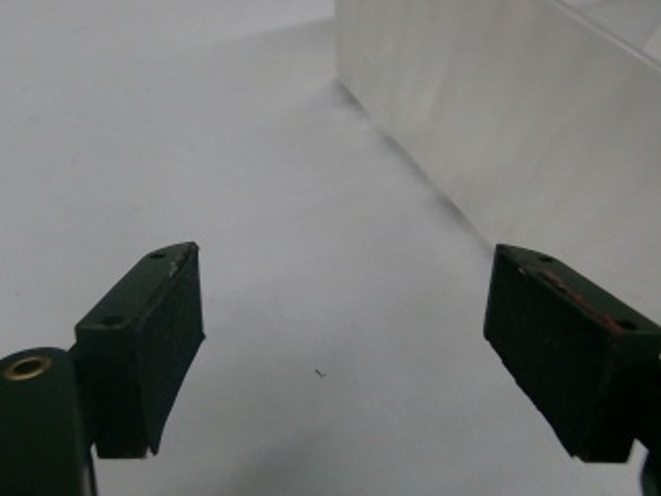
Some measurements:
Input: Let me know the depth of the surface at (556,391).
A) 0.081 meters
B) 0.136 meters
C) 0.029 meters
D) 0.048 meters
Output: A
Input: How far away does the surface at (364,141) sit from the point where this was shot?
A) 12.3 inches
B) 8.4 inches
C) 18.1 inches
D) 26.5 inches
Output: B
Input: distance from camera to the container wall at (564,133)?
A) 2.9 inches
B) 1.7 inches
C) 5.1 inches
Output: C
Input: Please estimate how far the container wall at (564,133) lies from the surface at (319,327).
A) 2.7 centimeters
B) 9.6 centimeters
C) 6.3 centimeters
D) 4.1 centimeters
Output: B
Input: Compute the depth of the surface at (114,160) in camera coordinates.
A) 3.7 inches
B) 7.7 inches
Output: B
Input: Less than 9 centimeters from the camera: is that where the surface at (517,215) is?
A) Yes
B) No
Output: B
